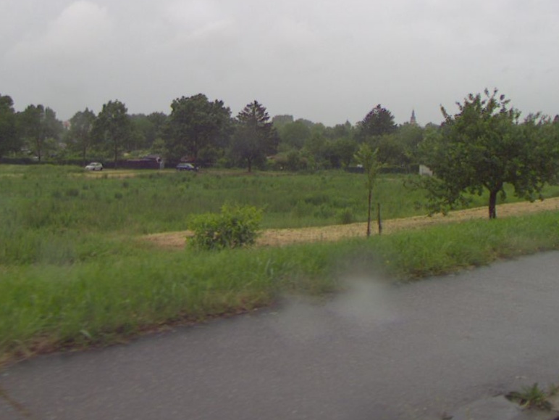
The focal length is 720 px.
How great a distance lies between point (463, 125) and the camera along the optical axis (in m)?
37.7

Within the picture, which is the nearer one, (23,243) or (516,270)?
(516,270)

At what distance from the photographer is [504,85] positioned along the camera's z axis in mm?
36853

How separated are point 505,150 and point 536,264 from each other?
28.6 meters

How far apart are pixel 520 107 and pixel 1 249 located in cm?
2657

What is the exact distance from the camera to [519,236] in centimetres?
976

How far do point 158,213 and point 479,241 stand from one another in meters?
29.7

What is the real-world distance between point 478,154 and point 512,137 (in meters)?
1.91

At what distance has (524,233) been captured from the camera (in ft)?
32.5

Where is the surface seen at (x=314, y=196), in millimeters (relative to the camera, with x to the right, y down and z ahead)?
(2594, -1141, 58599)

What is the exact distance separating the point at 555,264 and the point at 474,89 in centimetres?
2964

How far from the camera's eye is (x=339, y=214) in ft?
153

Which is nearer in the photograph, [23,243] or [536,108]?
[23,243]

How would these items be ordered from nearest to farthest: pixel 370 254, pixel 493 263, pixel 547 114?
1. pixel 370 254
2. pixel 493 263
3. pixel 547 114

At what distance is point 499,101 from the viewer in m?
37.5

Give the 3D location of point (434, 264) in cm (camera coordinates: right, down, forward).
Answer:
(157, 53, 795)

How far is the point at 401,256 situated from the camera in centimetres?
771

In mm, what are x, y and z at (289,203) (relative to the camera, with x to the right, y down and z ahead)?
(511, -489, 50622)

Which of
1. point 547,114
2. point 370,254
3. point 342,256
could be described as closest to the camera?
point 342,256

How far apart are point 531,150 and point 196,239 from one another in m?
24.7

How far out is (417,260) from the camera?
25.7 ft

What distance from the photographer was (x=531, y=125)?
115ft

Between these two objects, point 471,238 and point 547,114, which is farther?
point 547,114
